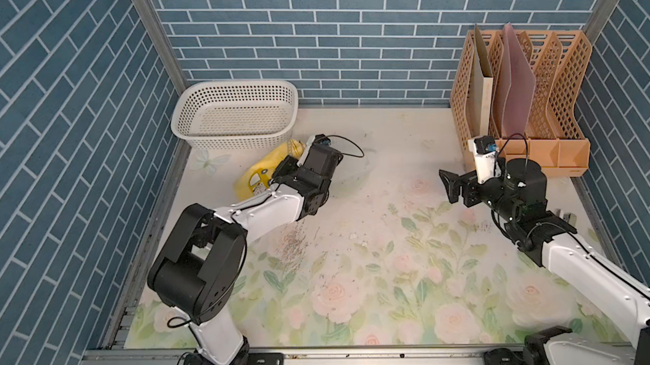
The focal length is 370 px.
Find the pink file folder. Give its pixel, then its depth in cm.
(515, 81), 93.7 cm
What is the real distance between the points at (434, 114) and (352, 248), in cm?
52.9
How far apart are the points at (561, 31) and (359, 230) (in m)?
0.785
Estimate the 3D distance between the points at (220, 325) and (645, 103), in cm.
98.8
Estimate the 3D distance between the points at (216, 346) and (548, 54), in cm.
107.4
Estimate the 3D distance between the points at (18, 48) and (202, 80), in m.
0.559
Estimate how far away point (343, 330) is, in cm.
80.7
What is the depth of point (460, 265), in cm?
90.0
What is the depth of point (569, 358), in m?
0.597
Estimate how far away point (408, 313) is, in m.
0.828
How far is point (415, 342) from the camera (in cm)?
79.7
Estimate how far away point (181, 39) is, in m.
1.066
